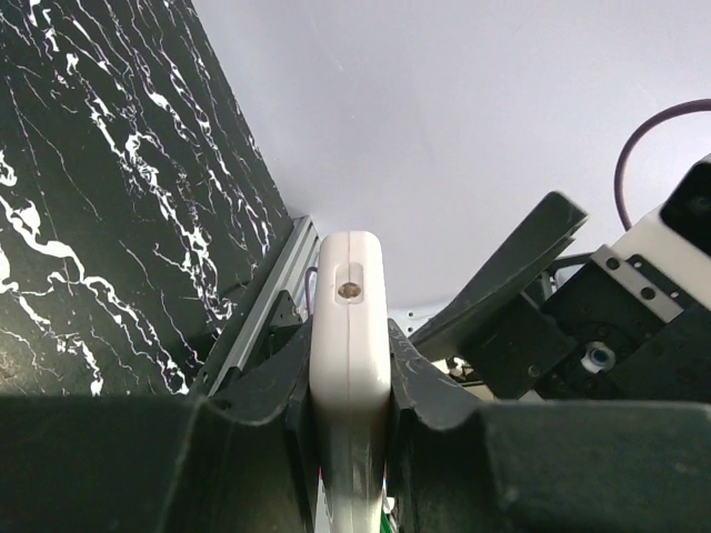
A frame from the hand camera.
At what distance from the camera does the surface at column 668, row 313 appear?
Around 7.7 inches.
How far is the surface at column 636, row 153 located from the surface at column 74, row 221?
Estimated: 29.7 inches.
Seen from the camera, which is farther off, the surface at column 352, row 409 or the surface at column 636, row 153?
The surface at column 636, row 153 is the more distant one.
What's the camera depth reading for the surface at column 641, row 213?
Close to 28.6 inches.
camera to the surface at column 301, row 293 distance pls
Approximately 27.6 inches.
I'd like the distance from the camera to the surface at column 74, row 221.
It's 13.0 inches away.
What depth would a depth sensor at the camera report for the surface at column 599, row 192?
28.2 inches from the camera.
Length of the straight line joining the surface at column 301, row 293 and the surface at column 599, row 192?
20.5 inches or so.
